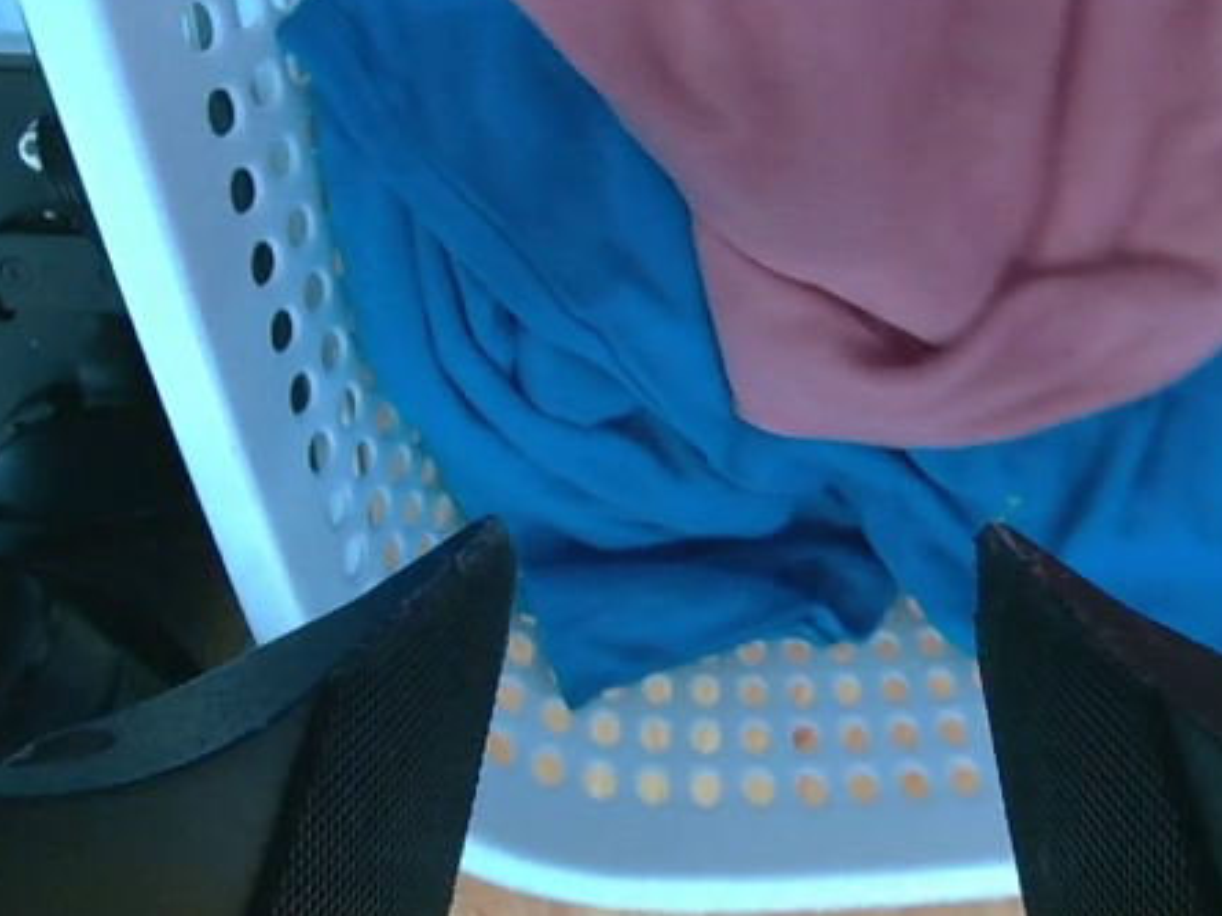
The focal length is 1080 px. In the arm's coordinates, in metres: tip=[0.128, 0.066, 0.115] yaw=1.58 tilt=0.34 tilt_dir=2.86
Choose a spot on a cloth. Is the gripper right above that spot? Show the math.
Cloth: at (1014, 50)
Spot straight below the gripper: (713, 370)
Offset right in the picture ≈ 0.052 m
Offset up in the picture ≈ 0.054 m
Picture right, in the arm's axes = (cos(yaw), sin(yaw)) = (cos(1.58), sin(1.58)) = (-0.009, 1.000)
Picture up, in the arm's axes = (-sin(yaw), cos(yaw)) = (-1.000, -0.009)
Move = offset right * picture right + offset up * picture up = 0.052 * (-0.009, 1.000) + 0.054 * (-1.000, -0.009) = (-0.054, 0.052) m
Goal = tip + move = (0.128, 0.066) + (-0.054, 0.052) = (0.074, 0.118) m
Length of the move = sqrt((-0.054)^2 + 0.052^2) = 0.075 m
Lined up (within 0.02 m)? 0.075 >= 0.02, so no
